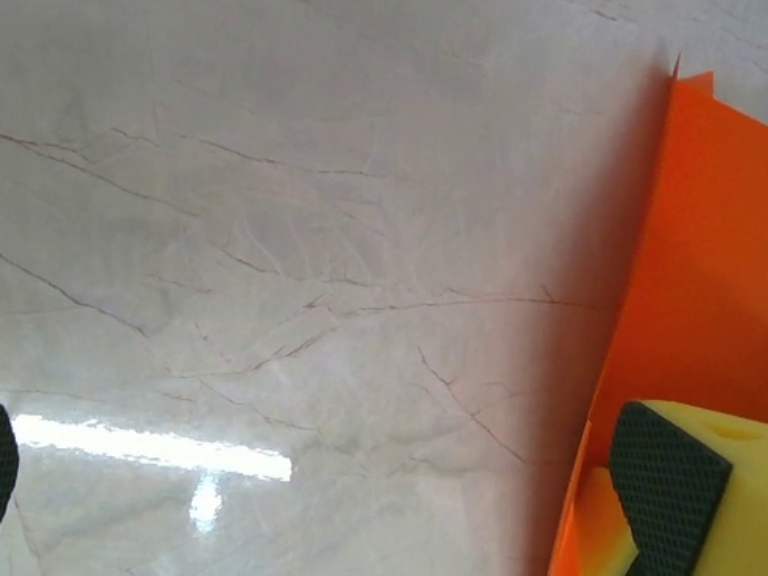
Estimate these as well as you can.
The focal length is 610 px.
Need the left-right offset of the thin bright orange paper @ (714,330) wrt the fingertips.
1: left: 12.1 centimetres 2: right: 12.1 centimetres
2
How far forward is the thin bright orange paper, measured from the fingertips along where the gripper points?
1: 3.0 centimetres 2: 7.8 centimetres 3: 4.8 centimetres
2
